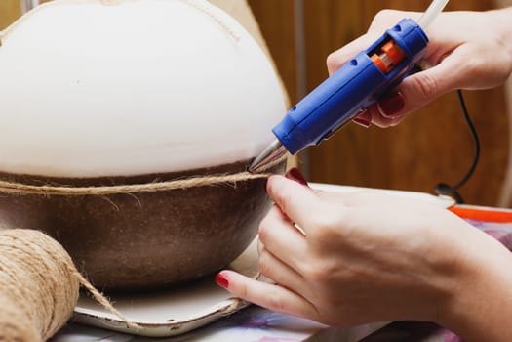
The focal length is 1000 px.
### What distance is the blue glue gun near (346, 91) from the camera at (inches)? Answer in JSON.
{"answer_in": 27.5}

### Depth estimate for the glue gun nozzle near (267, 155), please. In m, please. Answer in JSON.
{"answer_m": 0.730}

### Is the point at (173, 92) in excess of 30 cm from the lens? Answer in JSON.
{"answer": true}

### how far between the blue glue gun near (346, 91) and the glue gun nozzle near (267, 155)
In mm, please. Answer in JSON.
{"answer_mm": 78}

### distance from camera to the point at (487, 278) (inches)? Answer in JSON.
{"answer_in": 26.6}

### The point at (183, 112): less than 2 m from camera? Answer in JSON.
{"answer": true}

